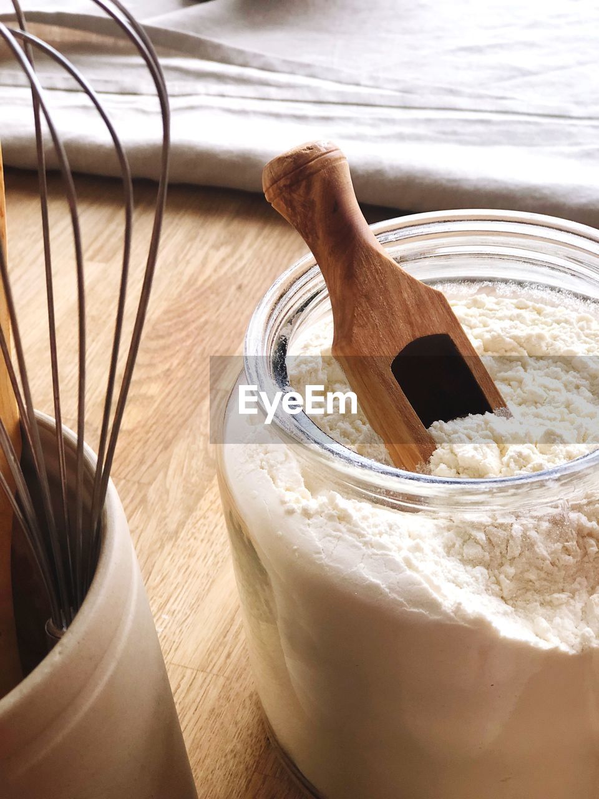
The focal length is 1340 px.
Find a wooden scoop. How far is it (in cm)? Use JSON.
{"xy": [379, 311], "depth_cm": 43.2}
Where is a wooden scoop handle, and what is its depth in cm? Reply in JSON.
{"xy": [322, 210], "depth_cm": 42.2}
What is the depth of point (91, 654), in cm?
37.1
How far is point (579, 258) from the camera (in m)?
0.473
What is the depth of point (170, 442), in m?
0.617
